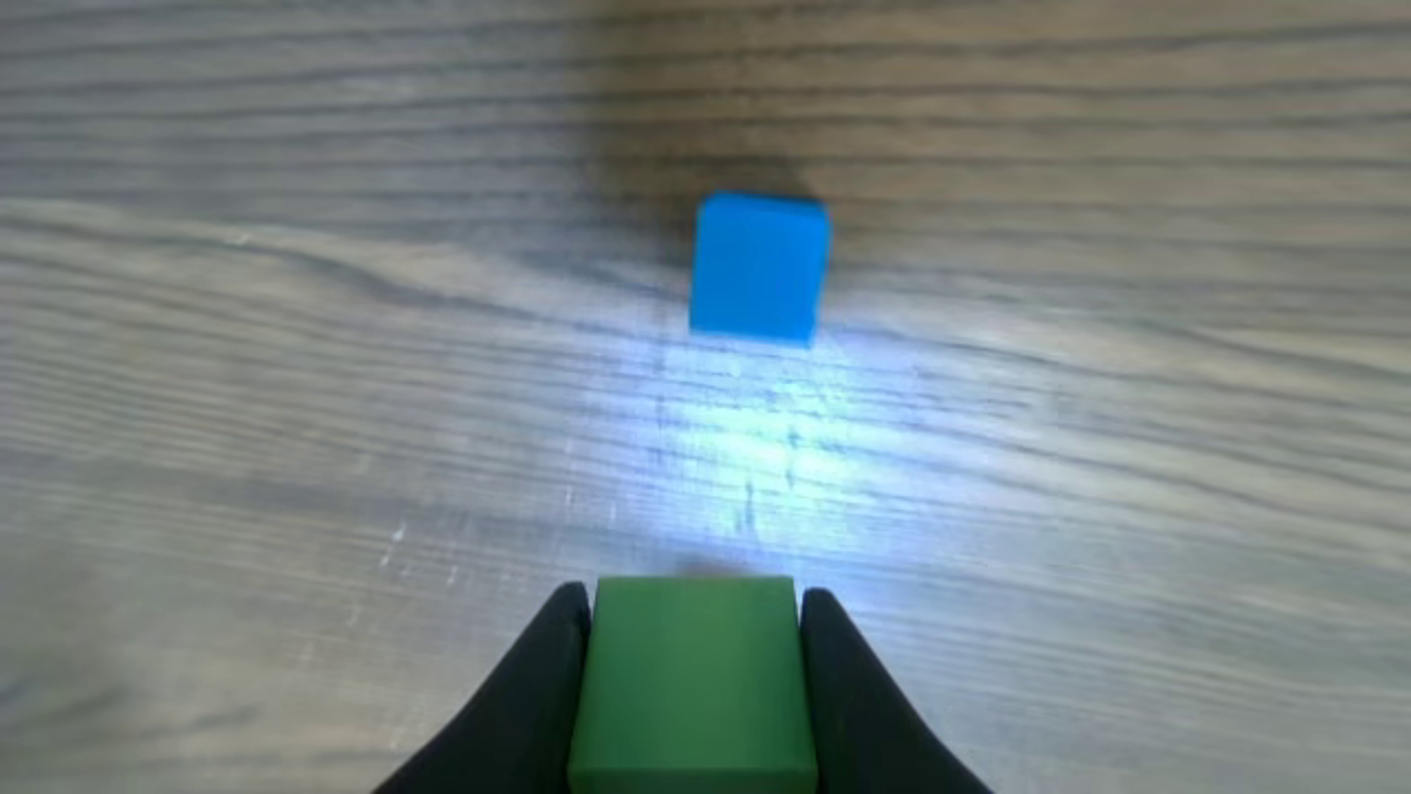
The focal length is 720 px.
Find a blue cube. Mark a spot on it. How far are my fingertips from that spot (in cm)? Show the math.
Where the fingertips would meet: at (704, 626), depth ≈ 9.9 cm
Blue cube: at (759, 267), depth ≈ 15.0 cm
Ahead = object depth - fingertip depth = 15.0 - 9.9 = 5.1 cm
Right of the fingertips ≈ 1.2 cm
Down from the fingertips ≈ -5.9 cm
Straight-line distance = √(ahead² + right² + down²) = √(5.1² + 1.2² + (-5.9)²) = 7.9 cm
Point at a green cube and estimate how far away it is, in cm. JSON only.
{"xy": [688, 704], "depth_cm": 7.8}
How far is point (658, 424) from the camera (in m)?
0.190
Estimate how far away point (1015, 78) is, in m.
0.157
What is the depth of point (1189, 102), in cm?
15.5
